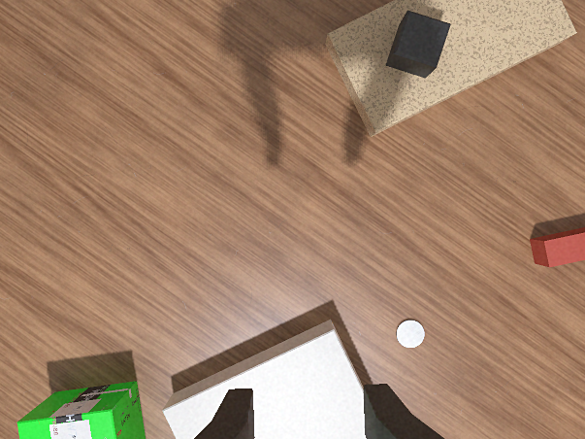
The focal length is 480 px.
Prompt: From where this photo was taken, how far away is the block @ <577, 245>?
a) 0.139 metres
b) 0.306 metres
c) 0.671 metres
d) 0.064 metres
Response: b

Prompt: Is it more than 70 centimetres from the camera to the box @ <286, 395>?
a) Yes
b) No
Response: b

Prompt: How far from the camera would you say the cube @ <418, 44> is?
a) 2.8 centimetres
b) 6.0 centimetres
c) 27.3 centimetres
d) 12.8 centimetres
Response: c

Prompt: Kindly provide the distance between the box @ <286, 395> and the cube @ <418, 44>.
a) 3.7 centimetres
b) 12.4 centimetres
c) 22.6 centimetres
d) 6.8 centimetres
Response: c

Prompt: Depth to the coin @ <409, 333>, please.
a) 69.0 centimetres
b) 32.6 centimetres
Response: b

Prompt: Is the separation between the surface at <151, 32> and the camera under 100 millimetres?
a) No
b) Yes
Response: a

